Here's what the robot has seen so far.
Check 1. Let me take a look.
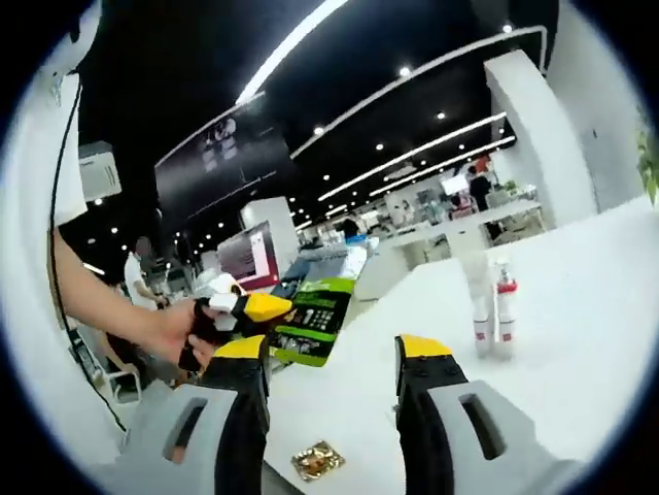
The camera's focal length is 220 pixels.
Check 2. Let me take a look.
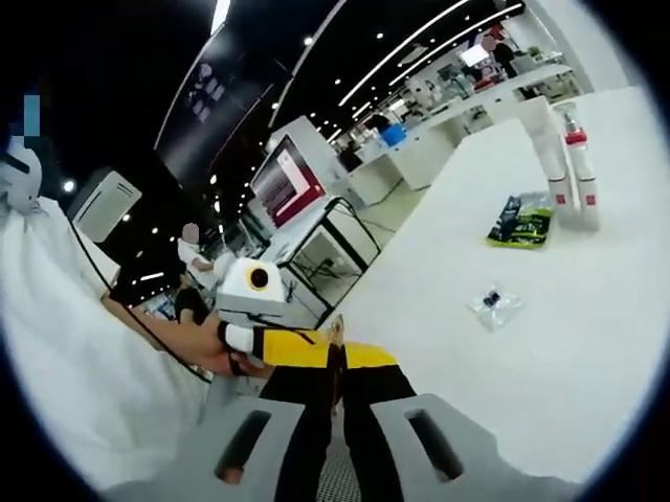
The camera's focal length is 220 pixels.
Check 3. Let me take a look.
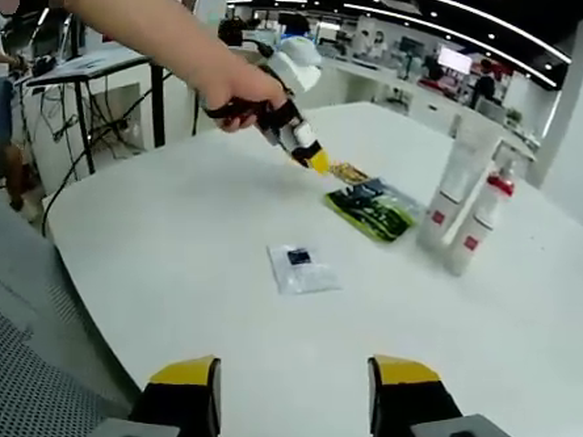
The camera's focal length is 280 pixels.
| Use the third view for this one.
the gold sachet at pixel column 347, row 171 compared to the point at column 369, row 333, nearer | The point at column 369, row 333 |
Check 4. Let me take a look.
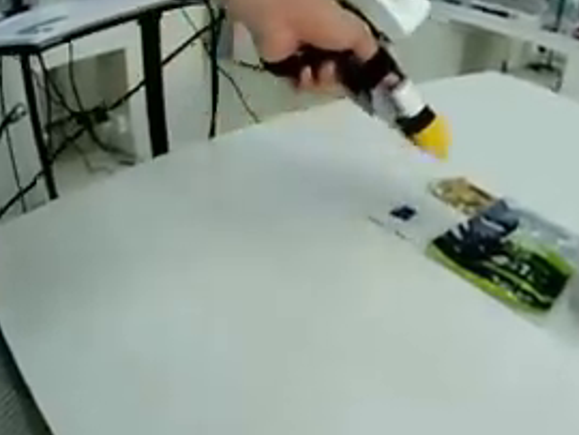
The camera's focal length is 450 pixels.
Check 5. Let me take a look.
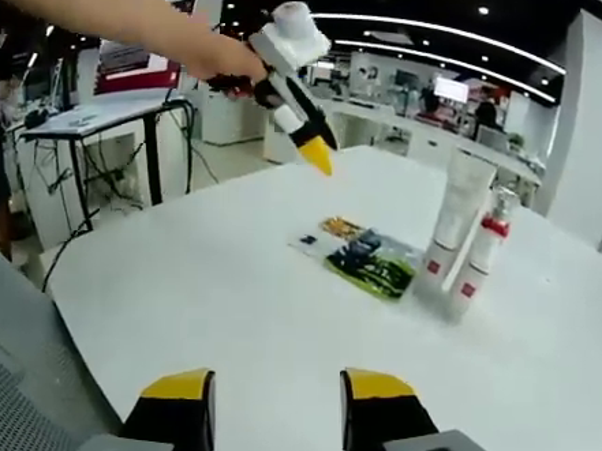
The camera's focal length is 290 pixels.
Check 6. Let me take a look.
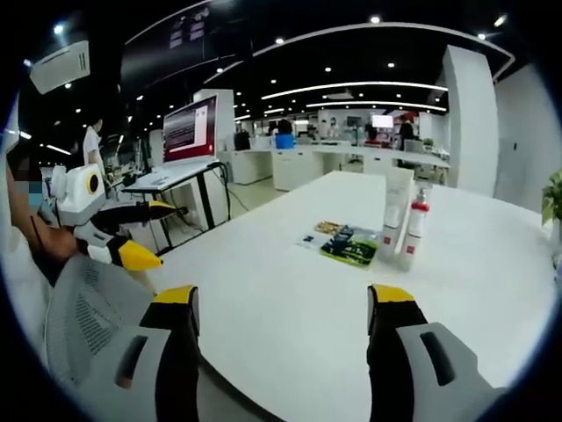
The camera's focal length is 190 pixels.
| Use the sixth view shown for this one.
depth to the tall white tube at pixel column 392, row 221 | 12 inches |
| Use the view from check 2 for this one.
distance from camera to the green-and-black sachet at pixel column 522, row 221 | 11 inches |
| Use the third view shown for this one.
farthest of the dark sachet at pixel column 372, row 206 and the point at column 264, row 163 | The point at column 264, row 163 |
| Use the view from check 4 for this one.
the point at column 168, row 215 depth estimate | 16 inches |
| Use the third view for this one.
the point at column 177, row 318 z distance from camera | 8 inches |
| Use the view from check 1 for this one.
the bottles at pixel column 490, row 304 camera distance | 11 inches |
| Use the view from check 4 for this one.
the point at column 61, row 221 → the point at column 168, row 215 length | 4 inches |
